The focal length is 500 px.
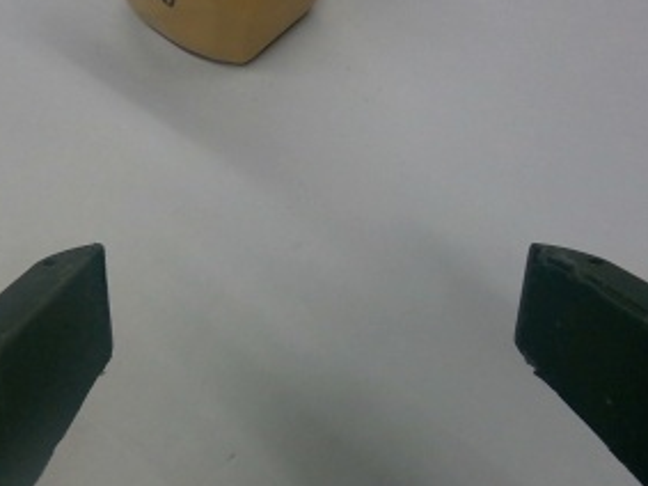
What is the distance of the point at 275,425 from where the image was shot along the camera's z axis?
0.442 ft

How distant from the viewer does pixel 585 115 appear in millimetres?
186

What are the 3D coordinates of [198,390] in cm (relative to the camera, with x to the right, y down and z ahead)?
(-3.5, 4.1, 13.7)

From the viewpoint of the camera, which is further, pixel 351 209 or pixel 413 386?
pixel 351 209

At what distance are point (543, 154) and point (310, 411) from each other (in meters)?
0.117

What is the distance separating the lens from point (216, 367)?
14.0 cm

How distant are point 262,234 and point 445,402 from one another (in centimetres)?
7.3

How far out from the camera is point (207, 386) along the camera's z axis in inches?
5.43

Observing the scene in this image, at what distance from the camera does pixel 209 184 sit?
16.7cm

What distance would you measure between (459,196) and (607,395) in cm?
9.6

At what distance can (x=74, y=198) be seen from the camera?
0.162 m

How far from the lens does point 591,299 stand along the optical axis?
0.272ft

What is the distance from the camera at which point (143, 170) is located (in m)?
0.168

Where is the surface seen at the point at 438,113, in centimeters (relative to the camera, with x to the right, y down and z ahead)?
(4.1, -4.7, 18.5)

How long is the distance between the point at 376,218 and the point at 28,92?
0.468ft

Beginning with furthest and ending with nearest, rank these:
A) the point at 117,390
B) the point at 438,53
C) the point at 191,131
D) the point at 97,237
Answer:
the point at 438,53 > the point at 191,131 > the point at 97,237 > the point at 117,390

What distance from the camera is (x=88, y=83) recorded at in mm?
185

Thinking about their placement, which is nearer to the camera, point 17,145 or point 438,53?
point 17,145

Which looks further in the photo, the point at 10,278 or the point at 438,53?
the point at 438,53

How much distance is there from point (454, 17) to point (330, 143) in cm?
8.1

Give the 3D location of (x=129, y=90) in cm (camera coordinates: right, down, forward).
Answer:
(-7.5, -5.9, 18.4)

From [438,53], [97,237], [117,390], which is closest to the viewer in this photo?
[117,390]

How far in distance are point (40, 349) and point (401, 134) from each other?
5.60 inches
